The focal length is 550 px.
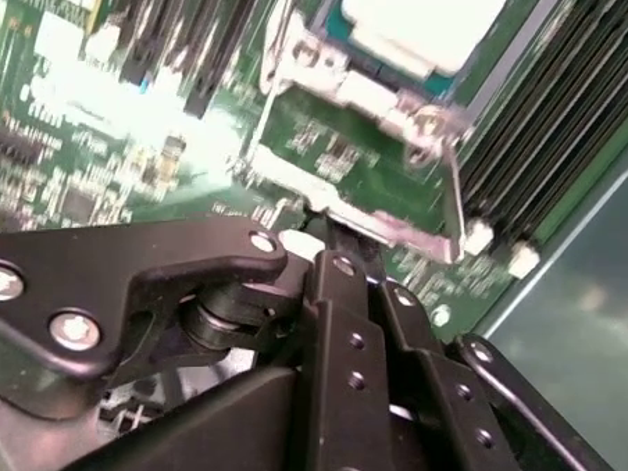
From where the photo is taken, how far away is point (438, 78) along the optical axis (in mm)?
181

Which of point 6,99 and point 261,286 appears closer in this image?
point 261,286

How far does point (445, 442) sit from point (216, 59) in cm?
14.0

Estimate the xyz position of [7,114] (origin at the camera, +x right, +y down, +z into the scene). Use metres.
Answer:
(-0.105, -0.042, 0.187)

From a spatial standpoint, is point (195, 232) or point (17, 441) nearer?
point (17, 441)

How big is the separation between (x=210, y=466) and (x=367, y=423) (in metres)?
0.02

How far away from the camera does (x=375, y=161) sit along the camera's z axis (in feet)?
0.66

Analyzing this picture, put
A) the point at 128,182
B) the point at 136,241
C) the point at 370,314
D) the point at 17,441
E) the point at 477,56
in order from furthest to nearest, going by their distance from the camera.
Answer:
the point at 128,182
the point at 477,56
the point at 370,314
the point at 136,241
the point at 17,441

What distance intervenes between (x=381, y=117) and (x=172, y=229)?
0.337 feet

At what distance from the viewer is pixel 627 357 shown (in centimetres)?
20.2

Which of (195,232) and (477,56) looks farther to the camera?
(477,56)

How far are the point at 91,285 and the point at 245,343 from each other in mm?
45

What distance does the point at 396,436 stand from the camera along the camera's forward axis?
8.9 cm

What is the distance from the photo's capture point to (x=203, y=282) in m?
0.10

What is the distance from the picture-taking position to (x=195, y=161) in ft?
0.65

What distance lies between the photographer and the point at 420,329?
0.397ft

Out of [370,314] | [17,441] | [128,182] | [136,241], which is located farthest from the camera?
[128,182]

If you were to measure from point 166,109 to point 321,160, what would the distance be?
57 mm

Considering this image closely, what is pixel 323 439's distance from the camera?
6.9 centimetres

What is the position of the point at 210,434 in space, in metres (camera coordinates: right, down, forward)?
(-0.014, 0.026, 0.071)

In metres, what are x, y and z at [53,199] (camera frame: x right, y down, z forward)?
(-0.097, -0.013, 0.202)

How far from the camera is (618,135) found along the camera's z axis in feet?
0.65

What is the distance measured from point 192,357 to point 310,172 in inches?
4.11
